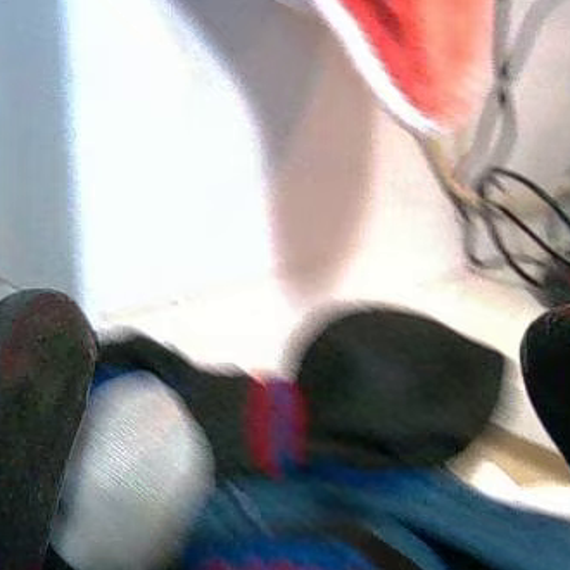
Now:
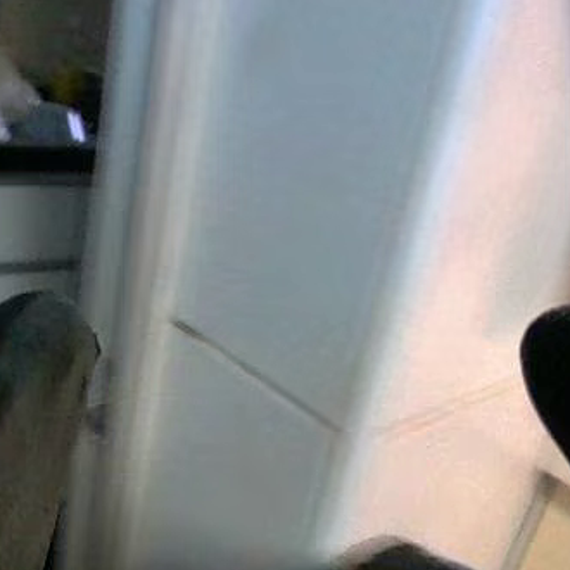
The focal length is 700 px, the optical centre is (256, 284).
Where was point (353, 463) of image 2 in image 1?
hidden
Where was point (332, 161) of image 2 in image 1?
[23, 124]
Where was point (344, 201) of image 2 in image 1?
[34, 151]
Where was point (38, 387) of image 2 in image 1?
on the gripper
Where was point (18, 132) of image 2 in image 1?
out of view
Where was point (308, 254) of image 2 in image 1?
[27, 195]
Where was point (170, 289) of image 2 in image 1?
out of view
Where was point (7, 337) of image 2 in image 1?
on the gripper
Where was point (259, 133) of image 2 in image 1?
out of view
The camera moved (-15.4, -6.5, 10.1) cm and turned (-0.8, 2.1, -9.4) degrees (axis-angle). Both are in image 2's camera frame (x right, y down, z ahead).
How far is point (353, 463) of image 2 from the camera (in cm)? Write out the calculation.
Match in image 1: hidden, so can't triangulate
Depth by eye: about 29.5 cm
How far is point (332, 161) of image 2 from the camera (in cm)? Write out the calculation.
Match in image 1: (23, 124)
Lens distortion: small
With the camera's turn undone = (23, 124) rotated by (0.8, -2.1, 9.4) degrees = (24, 73)
Parallax in x = 24 - 332 = -308 px
Pixels from centre = 24 - 256 = -232 px
Depth = (focal length * move right - pixels from centre * move ahead) / parallax = (700 * (-15.4) - (-232) * 10.1) / (-308) = (-10780 - (-2343.2)) / (-308) = -8436.8 / (-308) = 27.4 cm
